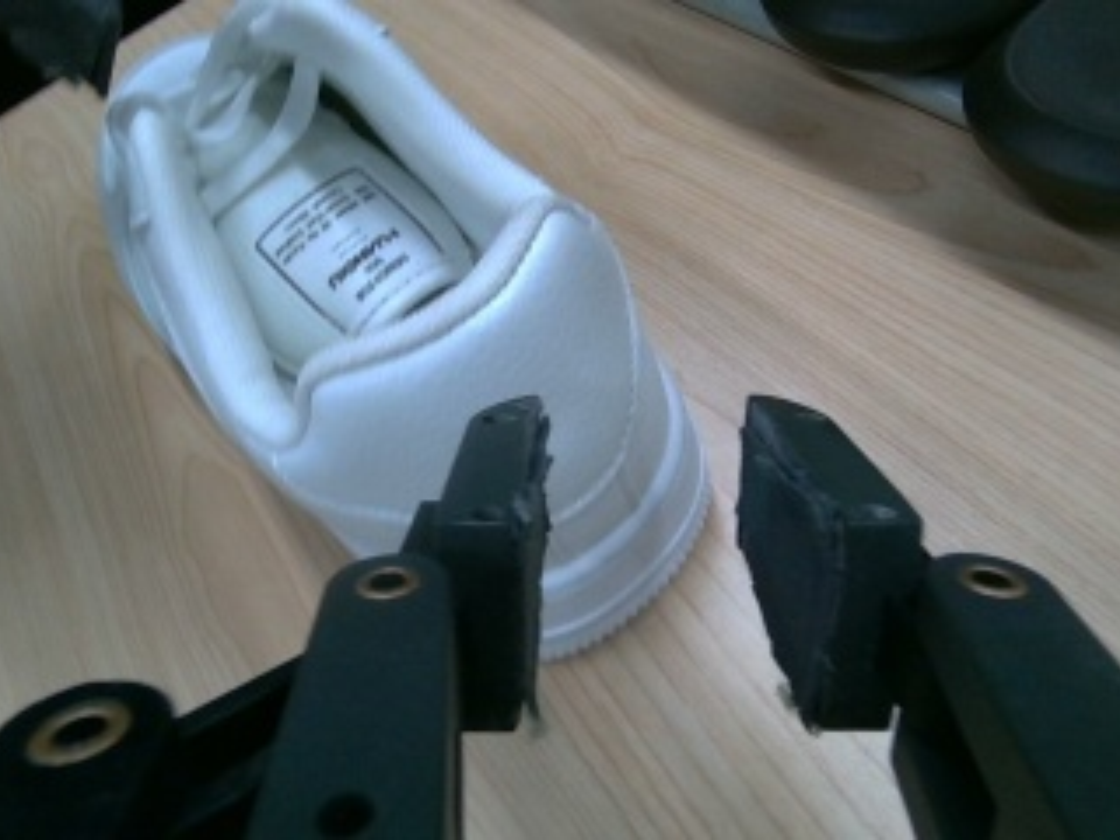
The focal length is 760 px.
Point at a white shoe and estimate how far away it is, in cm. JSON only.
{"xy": [376, 292], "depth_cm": 18.6}
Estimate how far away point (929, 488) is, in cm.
17.7
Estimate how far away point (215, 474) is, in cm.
23.8
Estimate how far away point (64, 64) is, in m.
0.16
